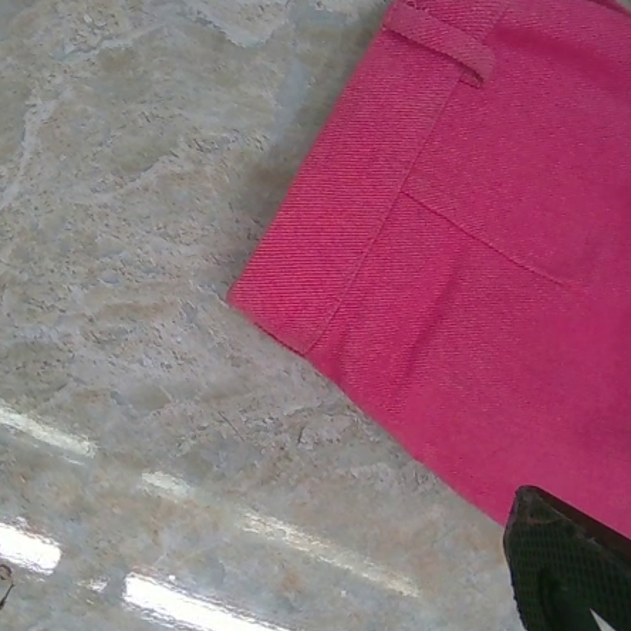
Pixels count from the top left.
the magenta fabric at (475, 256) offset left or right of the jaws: Right by 3.7 inches
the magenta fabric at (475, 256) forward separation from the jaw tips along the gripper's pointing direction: 6.0 inches
